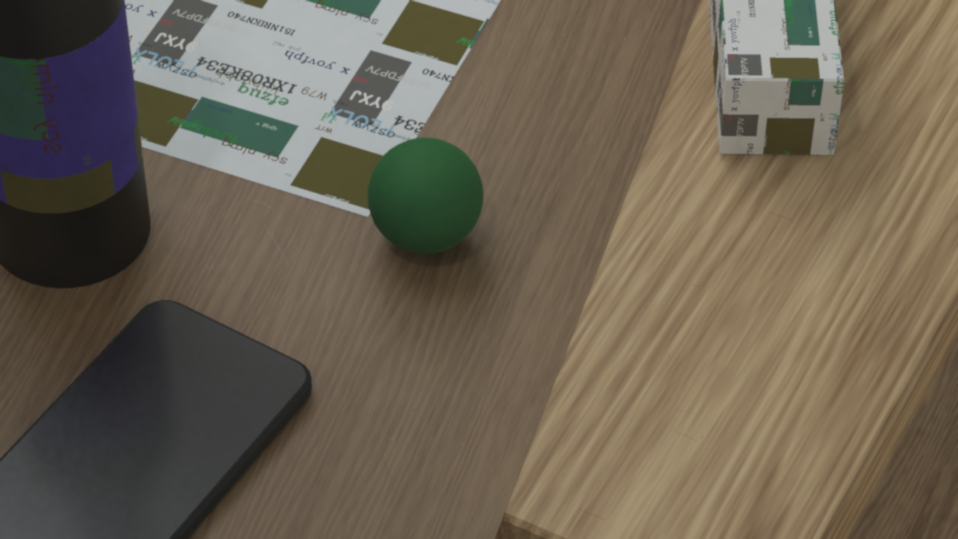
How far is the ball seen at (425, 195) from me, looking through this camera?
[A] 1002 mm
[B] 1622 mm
[A]
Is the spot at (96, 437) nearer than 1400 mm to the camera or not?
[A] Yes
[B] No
[A]
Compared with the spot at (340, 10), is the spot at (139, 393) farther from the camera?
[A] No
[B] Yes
[A]
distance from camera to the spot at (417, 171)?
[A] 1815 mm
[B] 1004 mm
[B]
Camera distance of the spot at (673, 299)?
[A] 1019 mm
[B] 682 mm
[A]
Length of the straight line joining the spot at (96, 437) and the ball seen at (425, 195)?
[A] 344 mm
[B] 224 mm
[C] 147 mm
[C]
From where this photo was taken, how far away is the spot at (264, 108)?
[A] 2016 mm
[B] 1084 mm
[B]
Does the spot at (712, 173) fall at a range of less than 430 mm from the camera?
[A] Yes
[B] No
[B]
